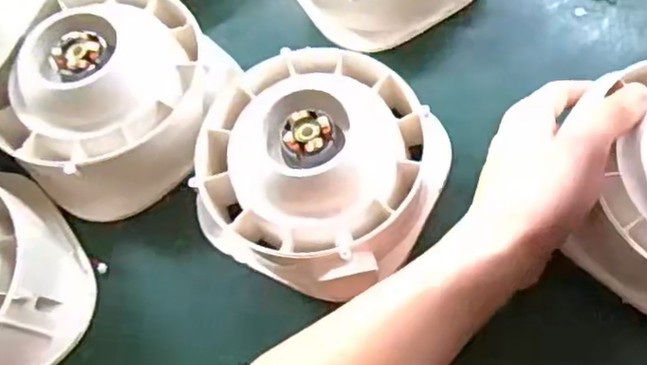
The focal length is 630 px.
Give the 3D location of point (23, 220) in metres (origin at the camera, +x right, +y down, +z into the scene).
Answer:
(-0.157, 0.019, 0.389)

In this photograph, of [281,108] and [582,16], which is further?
[582,16]

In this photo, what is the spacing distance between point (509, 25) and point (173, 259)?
276 mm

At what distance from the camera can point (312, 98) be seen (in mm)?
358

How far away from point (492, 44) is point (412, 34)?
0.059 metres

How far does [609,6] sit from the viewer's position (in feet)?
1.378

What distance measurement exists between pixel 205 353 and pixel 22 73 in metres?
0.196

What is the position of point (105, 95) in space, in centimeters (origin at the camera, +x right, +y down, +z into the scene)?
(-11.8, -5.0, 39.0)

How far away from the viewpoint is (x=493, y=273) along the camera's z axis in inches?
11.52

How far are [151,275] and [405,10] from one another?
0.237 m

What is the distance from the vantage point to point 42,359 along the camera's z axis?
1.298ft

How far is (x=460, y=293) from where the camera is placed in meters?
0.291

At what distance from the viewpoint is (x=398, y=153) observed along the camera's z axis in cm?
36.1

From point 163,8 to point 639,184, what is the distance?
1.042 ft

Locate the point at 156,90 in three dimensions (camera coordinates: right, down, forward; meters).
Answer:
(-0.094, -0.055, 0.400)

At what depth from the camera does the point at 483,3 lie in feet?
1.464

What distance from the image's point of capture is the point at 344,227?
0.354m

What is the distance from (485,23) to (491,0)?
0.063ft

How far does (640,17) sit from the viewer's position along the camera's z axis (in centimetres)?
41.0

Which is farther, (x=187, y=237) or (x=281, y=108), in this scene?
(x=187, y=237)
